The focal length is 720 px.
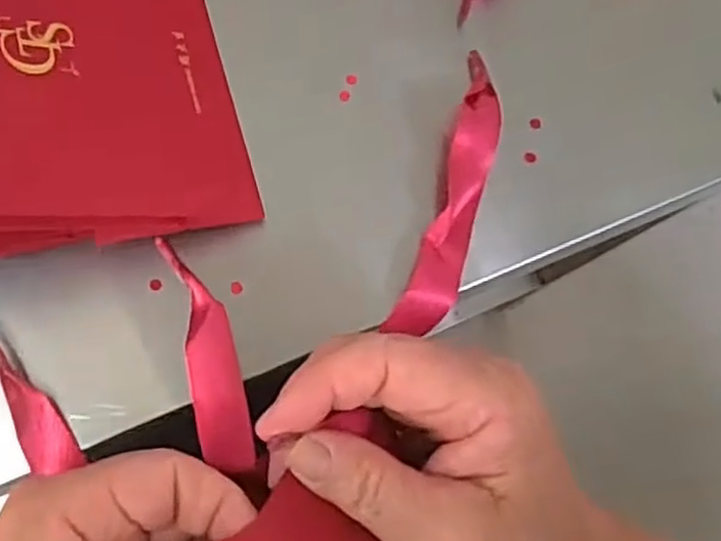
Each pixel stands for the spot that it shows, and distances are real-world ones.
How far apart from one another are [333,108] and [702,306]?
119.9 centimetres

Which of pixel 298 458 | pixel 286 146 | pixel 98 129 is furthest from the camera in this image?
pixel 286 146

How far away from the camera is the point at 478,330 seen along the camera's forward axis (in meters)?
1.153

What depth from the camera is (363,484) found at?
21.8 centimetres

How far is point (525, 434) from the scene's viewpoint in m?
0.229

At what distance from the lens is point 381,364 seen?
0.722 ft

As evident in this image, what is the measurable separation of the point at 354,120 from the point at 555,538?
0.785 feet

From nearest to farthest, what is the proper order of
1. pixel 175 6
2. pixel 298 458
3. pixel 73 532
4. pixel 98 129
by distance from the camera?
1. pixel 73 532
2. pixel 298 458
3. pixel 98 129
4. pixel 175 6

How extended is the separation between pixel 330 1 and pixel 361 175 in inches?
3.72

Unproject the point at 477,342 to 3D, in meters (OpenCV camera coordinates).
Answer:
(0.173, 0.110, 1.179)

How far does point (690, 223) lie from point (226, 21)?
119.0 centimetres

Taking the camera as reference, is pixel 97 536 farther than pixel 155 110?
No

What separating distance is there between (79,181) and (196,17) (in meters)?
0.108

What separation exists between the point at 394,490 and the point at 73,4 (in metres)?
0.220

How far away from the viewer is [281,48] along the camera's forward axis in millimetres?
389

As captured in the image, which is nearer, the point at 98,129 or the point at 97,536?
the point at 97,536

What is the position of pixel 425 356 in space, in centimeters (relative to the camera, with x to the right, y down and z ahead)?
(1.8, 2.5, 22.3)

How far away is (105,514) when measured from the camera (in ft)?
0.623

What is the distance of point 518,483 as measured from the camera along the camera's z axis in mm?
225

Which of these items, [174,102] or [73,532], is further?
[174,102]

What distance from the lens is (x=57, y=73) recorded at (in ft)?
0.827

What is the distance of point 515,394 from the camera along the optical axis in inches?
8.98

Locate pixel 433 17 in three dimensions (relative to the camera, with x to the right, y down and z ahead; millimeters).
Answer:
(35, -127, 368)
